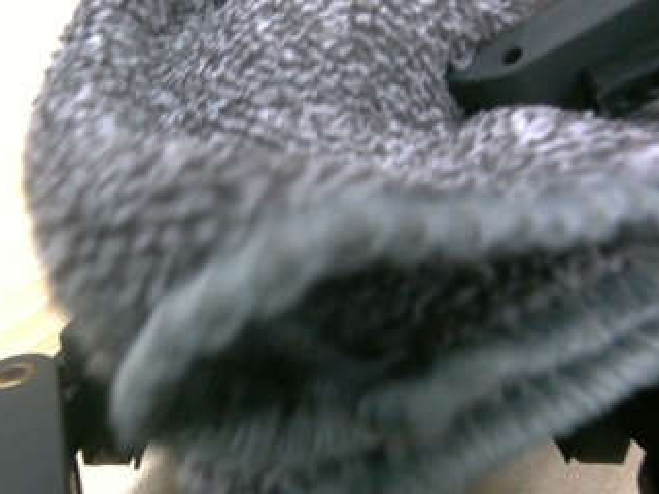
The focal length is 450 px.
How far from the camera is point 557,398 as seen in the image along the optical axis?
58 millimetres

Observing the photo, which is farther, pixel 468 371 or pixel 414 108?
pixel 414 108

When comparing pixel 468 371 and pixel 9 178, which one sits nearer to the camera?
pixel 468 371

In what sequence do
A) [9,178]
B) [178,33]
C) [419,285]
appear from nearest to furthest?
[419,285] → [178,33] → [9,178]

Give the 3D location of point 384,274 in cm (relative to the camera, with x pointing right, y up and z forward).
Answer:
(0.6, -0.3, 5.4)

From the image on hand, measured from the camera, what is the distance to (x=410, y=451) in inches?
2.36

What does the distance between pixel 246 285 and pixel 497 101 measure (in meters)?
0.049

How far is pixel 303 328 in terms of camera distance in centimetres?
5.5

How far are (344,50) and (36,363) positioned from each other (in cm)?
7.3

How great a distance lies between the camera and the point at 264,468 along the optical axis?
2.33 inches

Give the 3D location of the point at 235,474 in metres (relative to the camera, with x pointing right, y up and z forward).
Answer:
(-0.013, -0.031, 0.060)

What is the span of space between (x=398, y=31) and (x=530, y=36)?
21 mm

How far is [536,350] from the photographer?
56mm

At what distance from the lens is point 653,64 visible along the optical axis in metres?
0.067

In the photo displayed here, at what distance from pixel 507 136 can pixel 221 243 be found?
44mm

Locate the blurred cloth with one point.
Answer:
(351, 206)

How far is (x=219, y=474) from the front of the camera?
0.060 m

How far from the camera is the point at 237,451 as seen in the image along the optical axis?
5.9 cm
